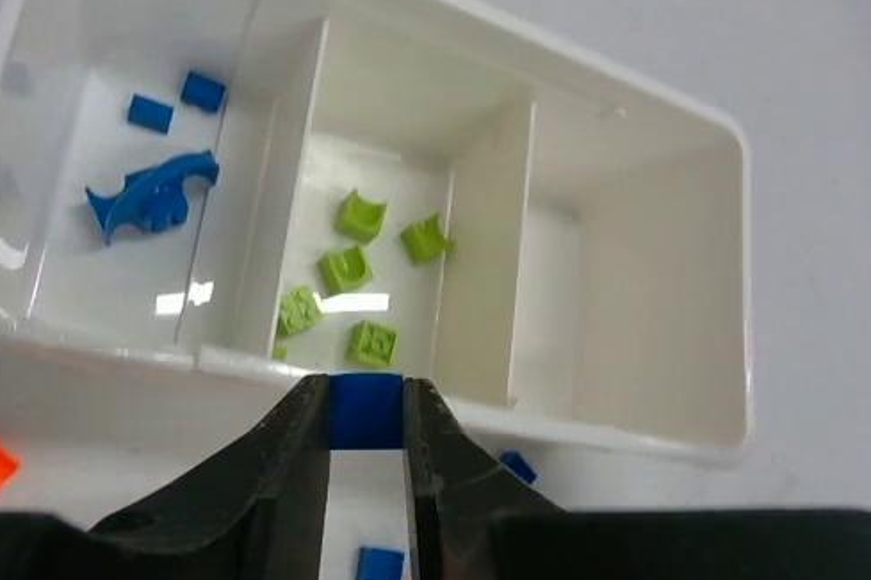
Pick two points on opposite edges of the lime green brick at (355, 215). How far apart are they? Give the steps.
True size: about 1.9 cm
Endpoints: (339, 208), (380, 226)
Apparent size = sqrt((380 - 339)^2 + (226 - 208)^2) = 45 px
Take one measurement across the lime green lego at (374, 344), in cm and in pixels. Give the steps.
True size: about 1.9 cm
Endpoints: (352, 339), (395, 350)
Apparent size = sqrt((395 - 352)^2 + (350 - 339)^2) = 44 px
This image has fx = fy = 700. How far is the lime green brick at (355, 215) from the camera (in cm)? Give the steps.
Distance from the camera = focal length * true size / apparent size = 700 * 1.9 / 45 = 29.6 cm
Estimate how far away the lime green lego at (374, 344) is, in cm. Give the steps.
Distance from the camera = focal length * true size / apparent size = 700 * 1.9 / 44 = 30.2 cm
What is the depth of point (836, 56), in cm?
49.5
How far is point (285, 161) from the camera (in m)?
0.250
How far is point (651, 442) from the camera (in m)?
0.234
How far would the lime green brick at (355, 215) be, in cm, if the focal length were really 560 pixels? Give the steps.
Distance from the camera = focal length * true size / apparent size = 560 * 1.9 / 45 = 23.6 cm
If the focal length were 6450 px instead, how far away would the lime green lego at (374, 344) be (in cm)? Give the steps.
Distance from the camera = focal length * true size / apparent size = 6450 * 1.9 / 44 = 278.5 cm
